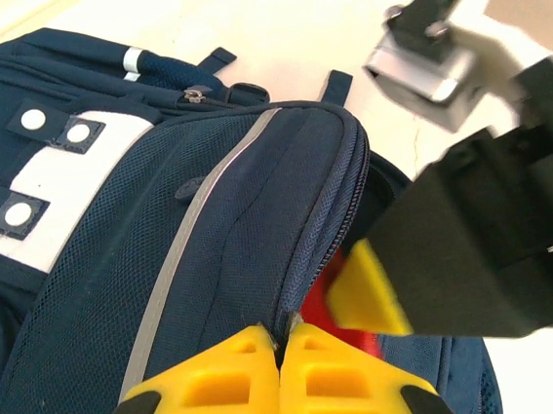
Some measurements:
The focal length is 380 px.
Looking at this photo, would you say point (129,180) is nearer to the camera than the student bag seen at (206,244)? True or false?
False

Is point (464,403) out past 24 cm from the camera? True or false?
False

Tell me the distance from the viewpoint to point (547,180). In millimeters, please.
Roughly 92 mm

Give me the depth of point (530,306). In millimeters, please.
Roughly 108 mm

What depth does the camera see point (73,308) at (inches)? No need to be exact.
Roughly 6 in

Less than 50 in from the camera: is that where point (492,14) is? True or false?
True

